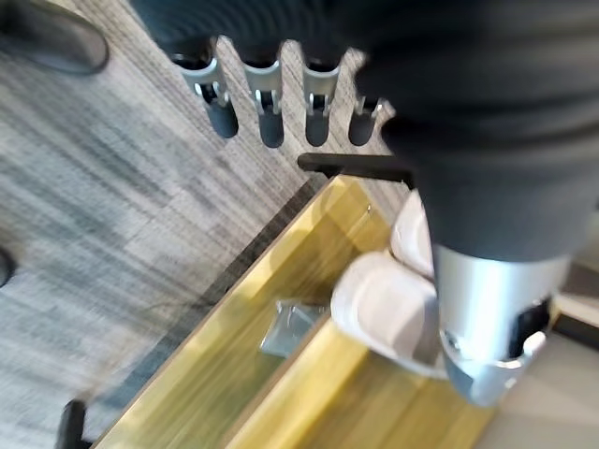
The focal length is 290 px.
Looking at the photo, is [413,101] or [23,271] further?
[23,271]

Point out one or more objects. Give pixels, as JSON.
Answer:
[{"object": "pale slipper", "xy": [383, 298]}]

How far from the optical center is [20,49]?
11.90 inches

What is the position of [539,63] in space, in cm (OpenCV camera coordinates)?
(3.9, -3.0, 4.9)

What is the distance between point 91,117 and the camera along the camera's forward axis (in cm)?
38.9

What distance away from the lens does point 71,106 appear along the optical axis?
37.7 cm

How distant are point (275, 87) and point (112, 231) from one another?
40.6cm

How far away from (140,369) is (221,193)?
1.075ft

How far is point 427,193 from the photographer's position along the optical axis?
71 millimetres

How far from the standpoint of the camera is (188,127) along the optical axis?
1.464ft

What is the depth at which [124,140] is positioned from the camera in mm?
412

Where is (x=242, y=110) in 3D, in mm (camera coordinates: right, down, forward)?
(-103, -214, 480)

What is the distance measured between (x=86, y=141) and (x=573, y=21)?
494 mm

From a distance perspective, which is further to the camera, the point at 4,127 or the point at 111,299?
the point at 111,299

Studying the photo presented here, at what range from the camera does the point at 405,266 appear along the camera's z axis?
26.9 centimetres

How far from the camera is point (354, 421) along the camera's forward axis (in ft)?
1.100

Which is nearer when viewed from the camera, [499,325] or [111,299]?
[499,325]

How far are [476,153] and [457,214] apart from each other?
0.55 inches
